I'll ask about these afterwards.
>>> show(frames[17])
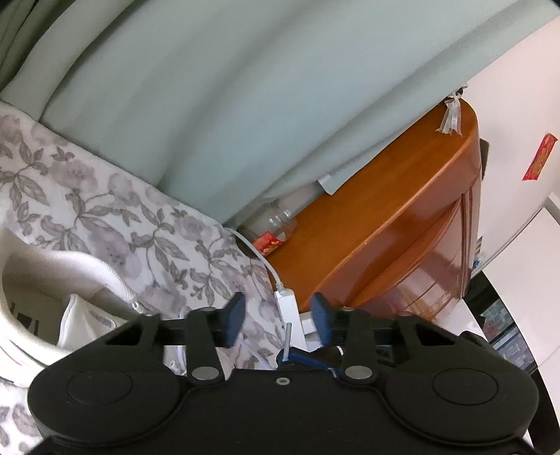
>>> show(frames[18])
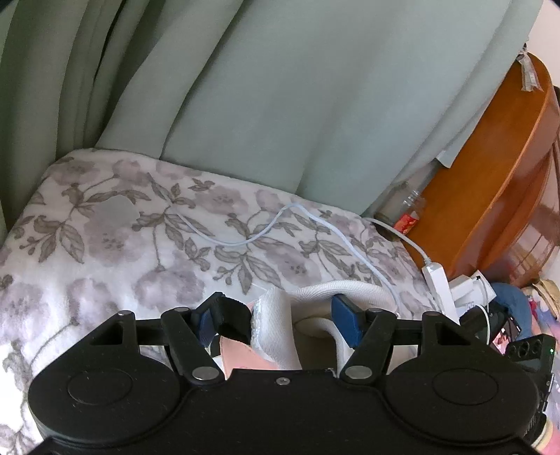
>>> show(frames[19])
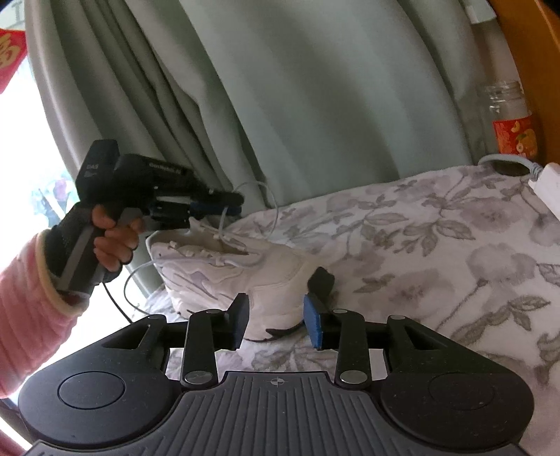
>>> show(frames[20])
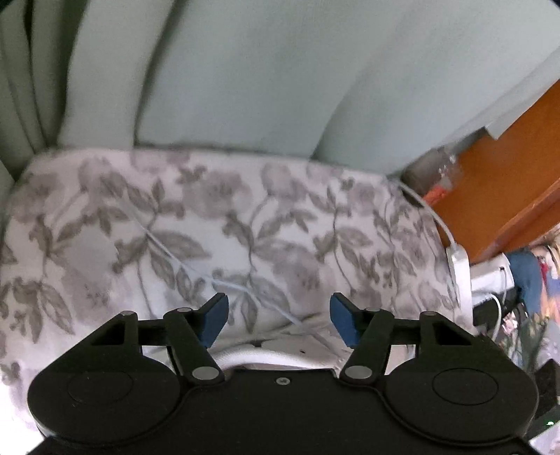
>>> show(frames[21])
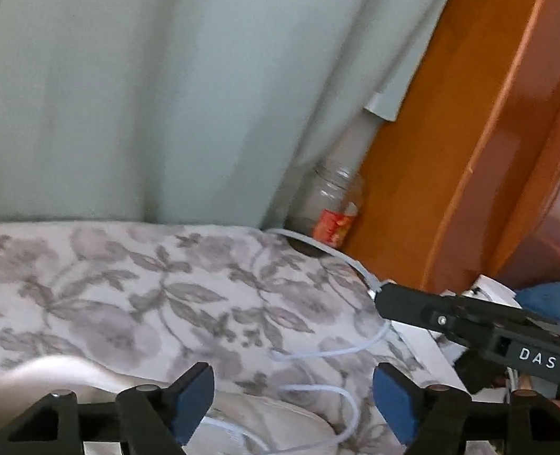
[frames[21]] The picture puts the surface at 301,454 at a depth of 9.4 inches.
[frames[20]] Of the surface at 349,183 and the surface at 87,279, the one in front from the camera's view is the surface at 87,279.
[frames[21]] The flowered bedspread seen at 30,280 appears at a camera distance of 11.8 inches.
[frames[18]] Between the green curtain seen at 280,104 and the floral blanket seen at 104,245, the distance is 10.6 inches.
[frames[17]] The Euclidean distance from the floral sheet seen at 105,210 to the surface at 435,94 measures 22.2 inches.
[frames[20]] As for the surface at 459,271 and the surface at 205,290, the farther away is the surface at 459,271.
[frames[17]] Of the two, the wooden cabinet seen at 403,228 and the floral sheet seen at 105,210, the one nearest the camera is the floral sheet.
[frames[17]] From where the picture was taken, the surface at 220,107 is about 13.0 inches away.
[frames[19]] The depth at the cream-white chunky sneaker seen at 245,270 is 8.6 inches.
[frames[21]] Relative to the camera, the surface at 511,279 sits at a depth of 20.8 inches.
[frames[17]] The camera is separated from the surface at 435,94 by 14.5 inches.
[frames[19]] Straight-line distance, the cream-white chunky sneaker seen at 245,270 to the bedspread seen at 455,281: 6.6 inches.
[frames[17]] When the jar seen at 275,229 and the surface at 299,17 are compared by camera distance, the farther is the jar seen at 275,229.
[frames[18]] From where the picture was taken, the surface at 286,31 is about 9.3 inches away.
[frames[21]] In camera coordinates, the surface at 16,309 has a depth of 10.6 inches.
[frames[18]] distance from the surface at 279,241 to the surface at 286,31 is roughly 10.4 inches
